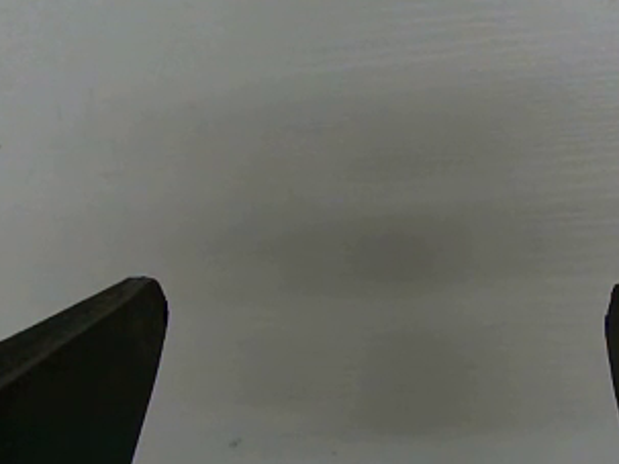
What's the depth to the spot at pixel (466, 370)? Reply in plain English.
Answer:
The distance between the lens and the spot at pixel (466, 370) is 28.8 cm.
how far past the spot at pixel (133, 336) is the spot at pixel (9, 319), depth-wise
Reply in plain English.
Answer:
Behind the spot at pixel (133, 336), at a greater camera distance, sits the spot at pixel (9, 319), by 16.5 cm.
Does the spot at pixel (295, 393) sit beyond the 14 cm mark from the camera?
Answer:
yes
